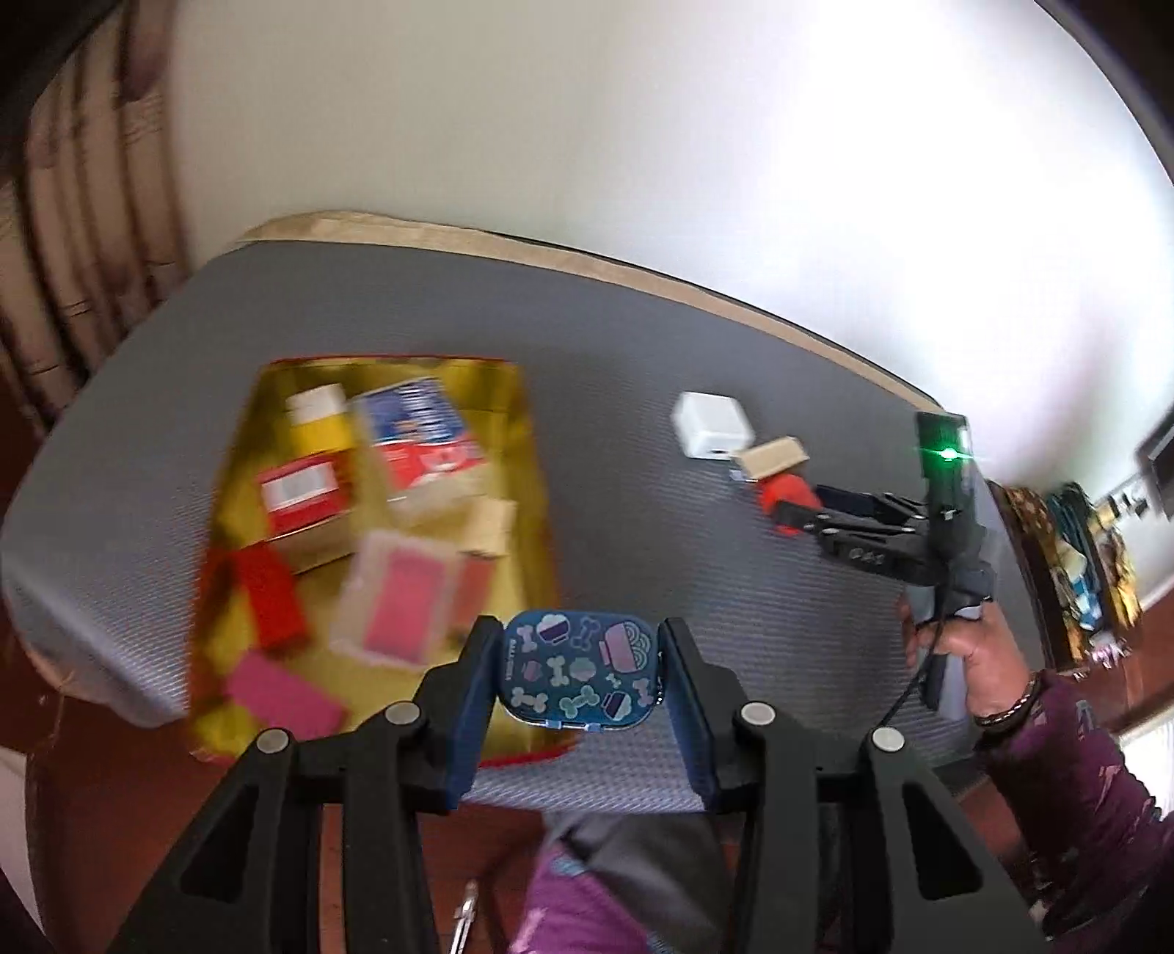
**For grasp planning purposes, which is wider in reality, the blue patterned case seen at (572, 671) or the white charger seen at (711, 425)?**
The white charger.

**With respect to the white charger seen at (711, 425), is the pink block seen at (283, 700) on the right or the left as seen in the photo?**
Left.

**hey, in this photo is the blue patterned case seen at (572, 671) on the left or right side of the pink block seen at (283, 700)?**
Right.

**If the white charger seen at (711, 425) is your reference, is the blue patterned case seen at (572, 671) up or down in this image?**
Down.

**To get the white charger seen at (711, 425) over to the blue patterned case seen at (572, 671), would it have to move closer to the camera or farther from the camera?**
Closer.

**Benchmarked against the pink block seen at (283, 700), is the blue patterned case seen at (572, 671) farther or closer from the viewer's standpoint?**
Closer.

